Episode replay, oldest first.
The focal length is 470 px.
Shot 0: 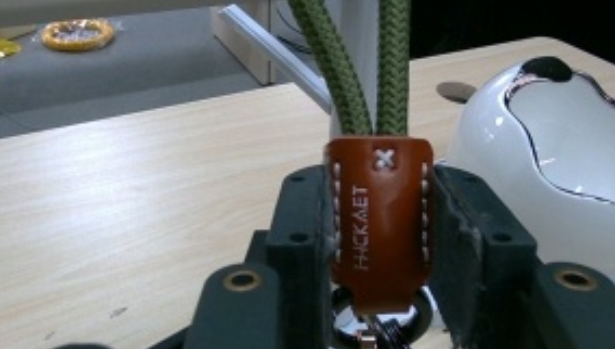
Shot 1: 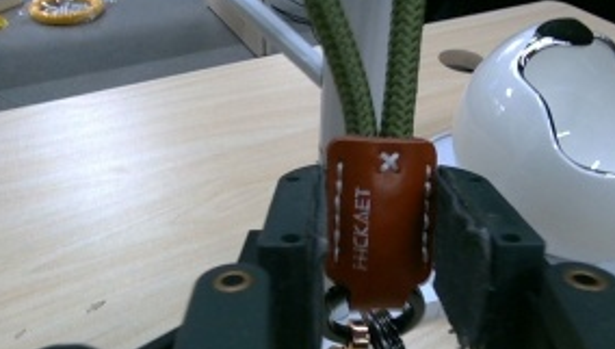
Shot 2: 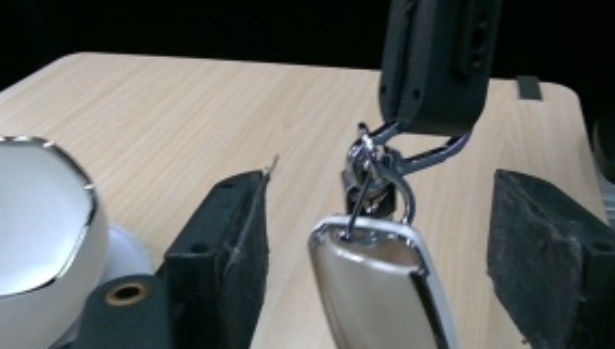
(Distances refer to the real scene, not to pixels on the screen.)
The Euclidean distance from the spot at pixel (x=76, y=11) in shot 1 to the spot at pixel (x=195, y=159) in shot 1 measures 1876 millimetres.
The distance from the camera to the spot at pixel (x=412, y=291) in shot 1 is 92 millimetres.
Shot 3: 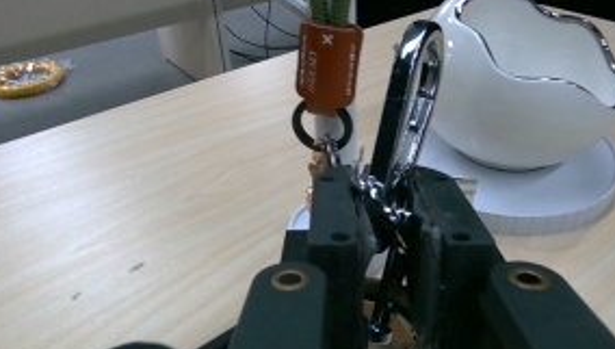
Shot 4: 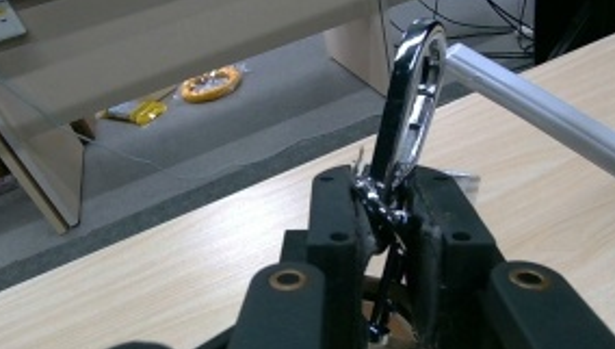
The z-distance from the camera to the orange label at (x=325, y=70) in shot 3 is 184 millimetres.
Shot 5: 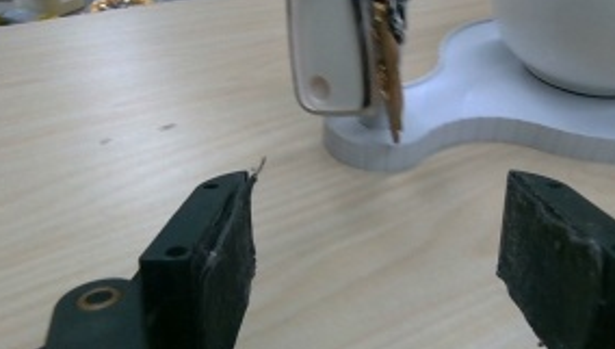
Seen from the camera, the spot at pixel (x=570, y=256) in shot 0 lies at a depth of 229 millimetres.
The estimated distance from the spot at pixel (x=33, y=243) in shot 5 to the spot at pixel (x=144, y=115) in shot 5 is 100 millimetres.
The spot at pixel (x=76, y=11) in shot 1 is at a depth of 1894 millimetres.
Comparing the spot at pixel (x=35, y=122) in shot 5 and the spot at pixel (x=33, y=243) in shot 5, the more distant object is the spot at pixel (x=35, y=122) in shot 5.
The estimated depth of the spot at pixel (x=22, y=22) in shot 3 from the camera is 1332 millimetres.
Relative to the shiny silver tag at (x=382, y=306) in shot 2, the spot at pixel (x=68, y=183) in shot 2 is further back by 137 millimetres.
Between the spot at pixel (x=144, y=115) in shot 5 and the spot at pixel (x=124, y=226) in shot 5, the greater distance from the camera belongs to the spot at pixel (x=144, y=115) in shot 5.
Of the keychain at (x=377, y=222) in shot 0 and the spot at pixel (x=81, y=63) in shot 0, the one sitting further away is the spot at pixel (x=81, y=63) in shot 0.
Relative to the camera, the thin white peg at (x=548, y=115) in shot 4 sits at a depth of 92 millimetres.
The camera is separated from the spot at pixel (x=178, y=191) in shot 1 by 302 millimetres.
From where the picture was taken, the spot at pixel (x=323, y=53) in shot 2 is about 1003 millimetres away.
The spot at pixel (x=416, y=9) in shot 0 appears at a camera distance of 1444 millimetres.
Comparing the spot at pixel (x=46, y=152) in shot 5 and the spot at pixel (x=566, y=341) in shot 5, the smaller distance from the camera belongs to the spot at pixel (x=566, y=341) in shot 5.
